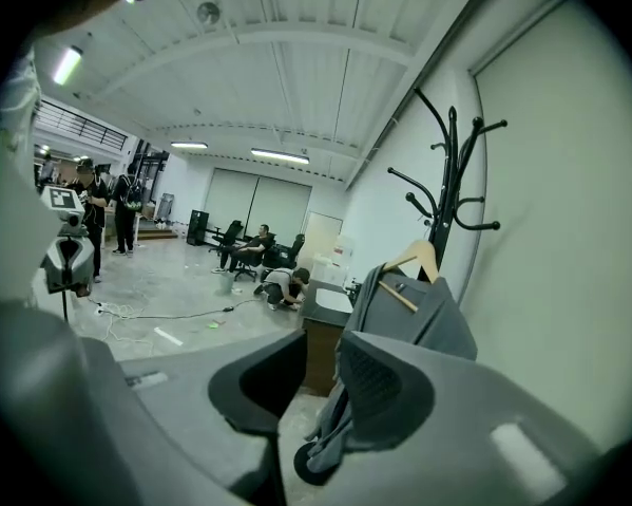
please estimate depth for the point at <363, 212>
(in meters) Round it.
around 2.1 m
the depth at the point at <217, 175> (meters)? Round it.
around 4.2 m
Identify the one closer to the camera: the point at <274, 124> or the point at <400, 321>.
the point at <400, 321>
Please determine whether the point at <184, 291> is closer to the camera than the point at <284, 168>.
yes
Tell me the distance from the viewpoint to the point at <237, 186>. (in meters) Round it.
around 4.3 m
Roughly how far is the point at <284, 168> from the point at <184, 291> in the actual scene (meters)? Round it.
around 3.8 m
